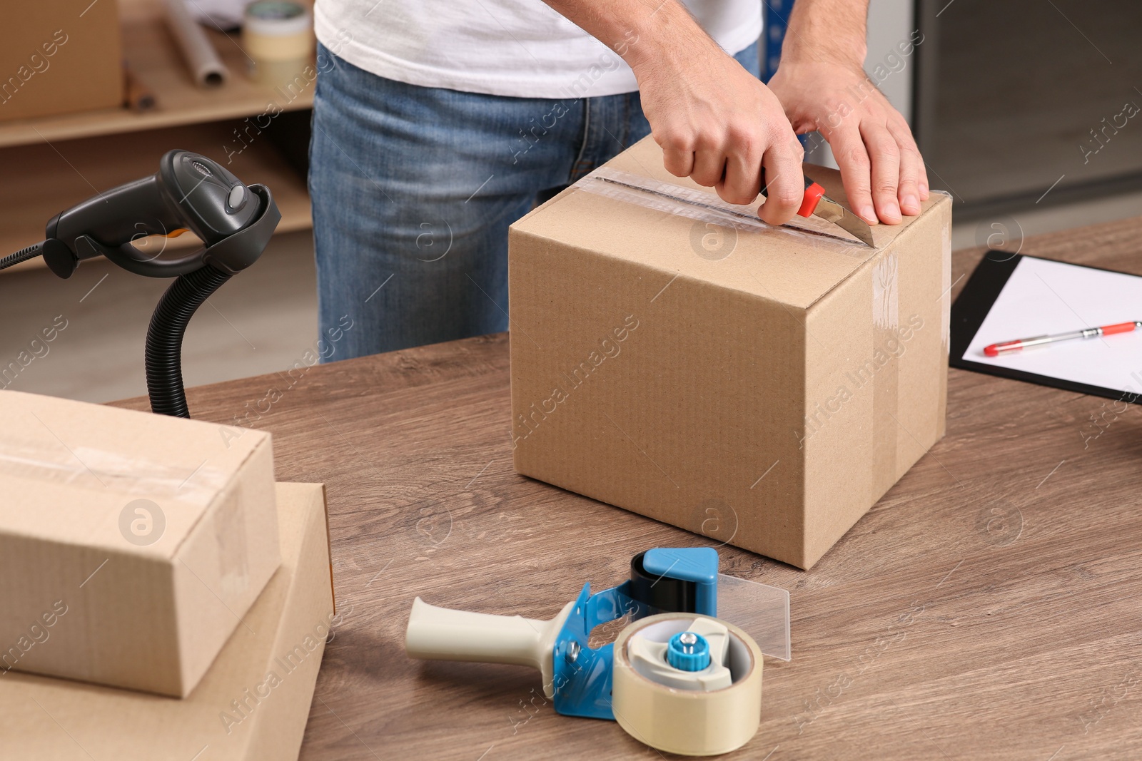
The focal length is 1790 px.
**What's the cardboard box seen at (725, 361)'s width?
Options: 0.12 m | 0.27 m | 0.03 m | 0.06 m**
0.27 m

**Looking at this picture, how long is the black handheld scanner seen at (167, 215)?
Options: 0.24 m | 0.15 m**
0.15 m

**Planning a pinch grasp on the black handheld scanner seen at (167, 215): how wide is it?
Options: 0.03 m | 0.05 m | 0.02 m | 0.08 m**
0.08 m

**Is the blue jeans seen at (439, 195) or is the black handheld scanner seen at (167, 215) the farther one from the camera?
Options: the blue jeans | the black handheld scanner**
the blue jeans

